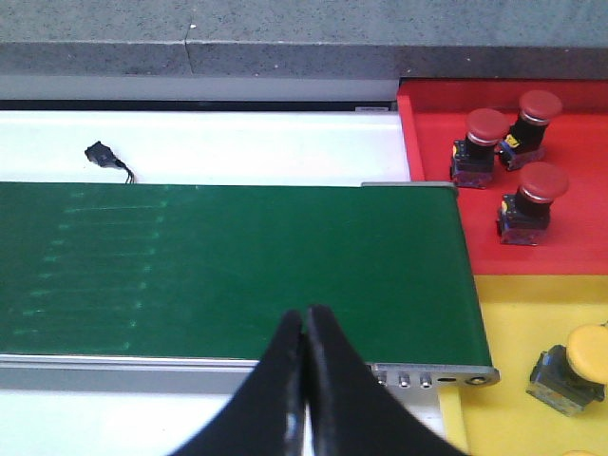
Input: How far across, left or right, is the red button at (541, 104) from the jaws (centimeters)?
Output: 22 centimeters to the right, more or less.
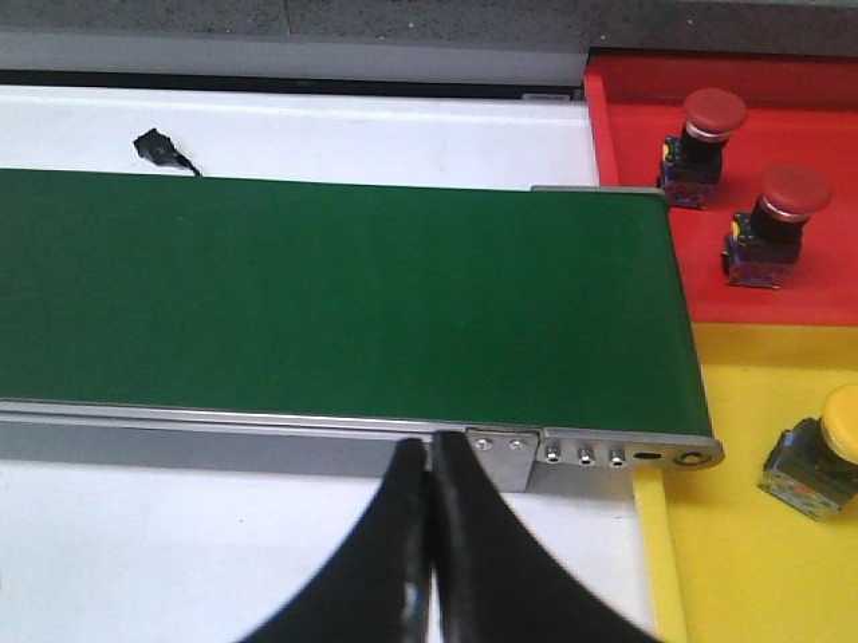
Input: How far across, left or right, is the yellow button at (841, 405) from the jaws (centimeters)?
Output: 18 centimeters to the right, more or less.
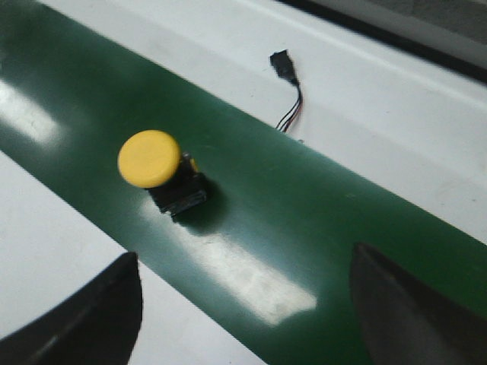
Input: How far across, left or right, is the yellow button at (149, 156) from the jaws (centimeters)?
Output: 5 centimeters to the left, more or less.
